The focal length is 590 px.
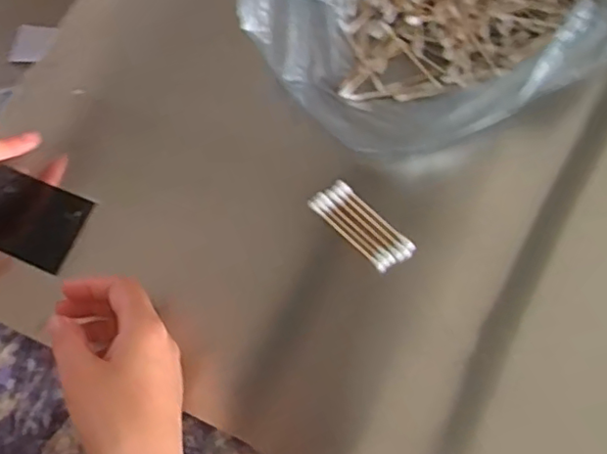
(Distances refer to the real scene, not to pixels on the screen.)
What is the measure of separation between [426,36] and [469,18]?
0.036m

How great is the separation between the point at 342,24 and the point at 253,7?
78 mm

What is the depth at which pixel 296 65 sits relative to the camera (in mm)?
457

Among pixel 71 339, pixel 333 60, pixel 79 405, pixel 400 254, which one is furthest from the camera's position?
pixel 333 60

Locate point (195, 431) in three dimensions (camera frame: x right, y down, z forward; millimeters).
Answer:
(-80, 150, 431)

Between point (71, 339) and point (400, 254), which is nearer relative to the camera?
point (71, 339)

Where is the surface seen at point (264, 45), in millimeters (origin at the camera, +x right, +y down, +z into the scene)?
(-30, -139, 448)

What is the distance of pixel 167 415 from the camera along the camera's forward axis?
31.4 centimetres

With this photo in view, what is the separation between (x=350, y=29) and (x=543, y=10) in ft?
0.502

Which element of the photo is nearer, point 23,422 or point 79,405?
point 79,405

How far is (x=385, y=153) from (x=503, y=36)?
0.147 meters

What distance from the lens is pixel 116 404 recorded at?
30.4 centimetres

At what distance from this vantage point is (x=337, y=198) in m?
0.439

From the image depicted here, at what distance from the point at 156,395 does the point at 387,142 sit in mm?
245

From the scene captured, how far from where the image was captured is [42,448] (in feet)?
1.478

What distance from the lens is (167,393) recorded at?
1.052 ft

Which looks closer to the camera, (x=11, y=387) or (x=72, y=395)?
(x=72, y=395)

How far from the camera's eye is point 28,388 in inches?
17.43

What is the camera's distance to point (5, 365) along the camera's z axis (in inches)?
17.34

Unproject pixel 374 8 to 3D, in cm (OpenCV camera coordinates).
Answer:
(5.8, -17.8, 47.6)

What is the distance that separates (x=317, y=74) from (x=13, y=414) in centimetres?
35.2

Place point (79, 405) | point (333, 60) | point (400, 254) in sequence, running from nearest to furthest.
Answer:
1. point (79, 405)
2. point (400, 254)
3. point (333, 60)

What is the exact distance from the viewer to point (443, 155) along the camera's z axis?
1.551 ft
